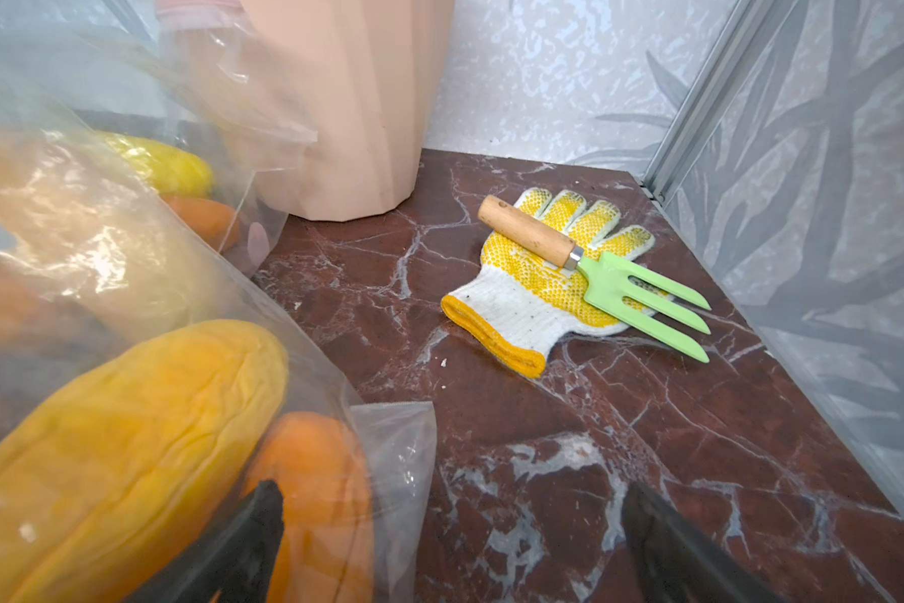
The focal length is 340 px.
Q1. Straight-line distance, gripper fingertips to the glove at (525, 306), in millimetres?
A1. 154

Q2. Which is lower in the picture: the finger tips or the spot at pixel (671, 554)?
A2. the spot at pixel (671, 554)

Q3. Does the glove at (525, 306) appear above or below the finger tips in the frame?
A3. above

